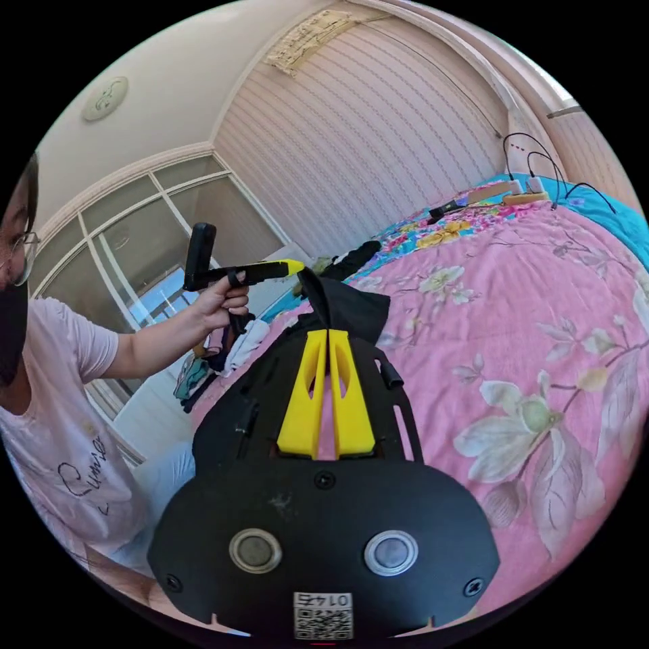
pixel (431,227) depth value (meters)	0.72
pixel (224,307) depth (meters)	0.31
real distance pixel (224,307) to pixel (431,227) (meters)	0.89
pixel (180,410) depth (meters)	1.31
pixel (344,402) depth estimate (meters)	0.07
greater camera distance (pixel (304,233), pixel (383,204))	pixel (304,233)
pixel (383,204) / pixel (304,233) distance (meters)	1.02
